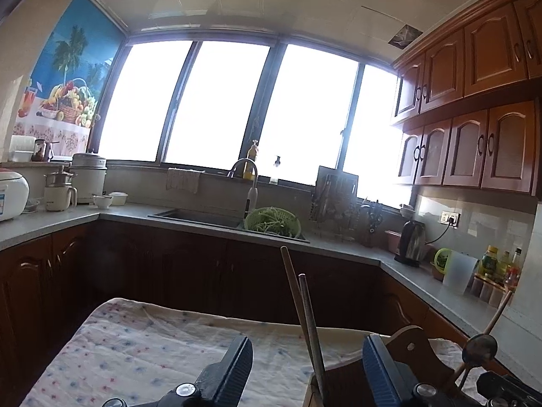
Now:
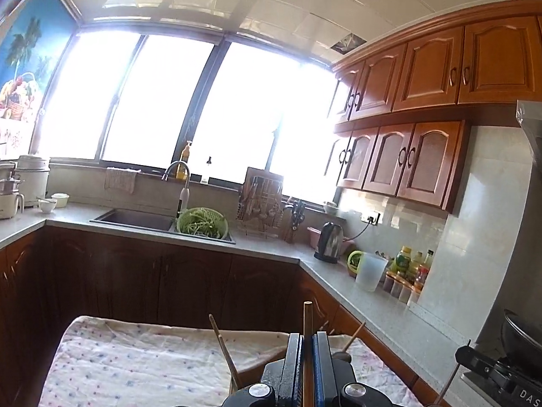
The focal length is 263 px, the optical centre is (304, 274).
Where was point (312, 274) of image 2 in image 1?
[395, 276]
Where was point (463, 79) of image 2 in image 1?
[528, 52]
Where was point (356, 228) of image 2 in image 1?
[435, 231]
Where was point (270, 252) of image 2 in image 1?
[347, 252]
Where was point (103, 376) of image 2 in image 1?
[123, 368]
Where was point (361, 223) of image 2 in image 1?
[440, 225]
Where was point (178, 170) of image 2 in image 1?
[245, 169]
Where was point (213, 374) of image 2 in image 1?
[279, 380]
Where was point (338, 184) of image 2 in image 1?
[415, 182]
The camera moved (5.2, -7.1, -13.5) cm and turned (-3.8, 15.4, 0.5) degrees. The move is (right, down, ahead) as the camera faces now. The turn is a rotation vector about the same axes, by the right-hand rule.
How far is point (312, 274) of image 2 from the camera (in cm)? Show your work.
Same point in image 1: (395, 276)
Lens distortion: small
Without the rotation = (395, 276) rotated by (3.8, -15.4, -0.5) degrees = (321, 258)
Disparity in y = 258 - 274 = -16 px
Pixels from centre = 258 - 274 = -16 px
Depth = (focal length * move down - pixels from centre * move ahead) / disparity = (263 * (-7.1) - (-16) * (-13.5)) / (-16) = (-1867.3 - 216) / (-16) = -2083.3 / (-16) = 130.2 cm
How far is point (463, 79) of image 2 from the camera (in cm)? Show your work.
Same point in image 1: (528, 52)
Lens distortion: too large to triangulate
Depth by eye: about 68.7 cm
